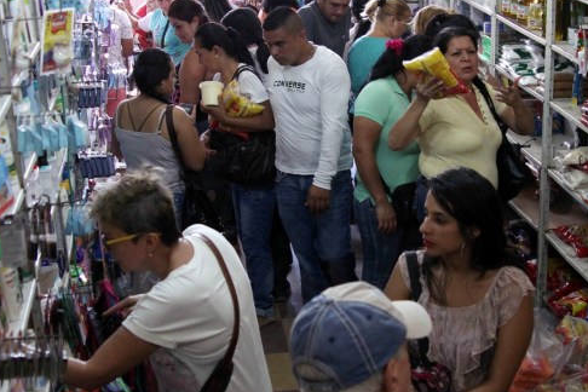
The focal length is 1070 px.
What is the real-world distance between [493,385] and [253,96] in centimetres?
258

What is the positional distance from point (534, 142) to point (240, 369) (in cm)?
351

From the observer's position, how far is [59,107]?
162 inches

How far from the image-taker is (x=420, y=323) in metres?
2.15

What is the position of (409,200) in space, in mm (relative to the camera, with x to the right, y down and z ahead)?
(510, 19, 4689)

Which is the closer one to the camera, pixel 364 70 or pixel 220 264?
pixel 220 264

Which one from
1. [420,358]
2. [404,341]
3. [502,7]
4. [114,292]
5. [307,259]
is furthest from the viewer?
[502,7]

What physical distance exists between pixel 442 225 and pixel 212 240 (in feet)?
2.13

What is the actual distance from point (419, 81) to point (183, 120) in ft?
4.28

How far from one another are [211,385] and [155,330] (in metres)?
0.25

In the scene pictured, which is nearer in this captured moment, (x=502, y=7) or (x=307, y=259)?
(x=307, y=259)

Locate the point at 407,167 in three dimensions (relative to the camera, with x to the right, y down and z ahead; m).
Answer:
(0.50, -0.13, 4.70)

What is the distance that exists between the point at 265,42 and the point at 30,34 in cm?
208

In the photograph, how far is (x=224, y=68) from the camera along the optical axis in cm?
525

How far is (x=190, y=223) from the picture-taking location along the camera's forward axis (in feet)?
17.8

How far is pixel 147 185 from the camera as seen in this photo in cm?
294

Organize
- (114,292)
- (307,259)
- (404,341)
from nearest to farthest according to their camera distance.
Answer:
(404,341)
(114,292)
(307,259)

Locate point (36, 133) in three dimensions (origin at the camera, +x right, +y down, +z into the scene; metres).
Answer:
(-0.77, -0.19, 3.20)

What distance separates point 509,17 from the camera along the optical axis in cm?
646

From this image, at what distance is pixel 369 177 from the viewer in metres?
4.67

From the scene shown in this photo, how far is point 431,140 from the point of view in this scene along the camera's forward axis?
4445 millimetres

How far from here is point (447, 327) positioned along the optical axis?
9.74 ft

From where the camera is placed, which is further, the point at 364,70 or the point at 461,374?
the point at 364,70
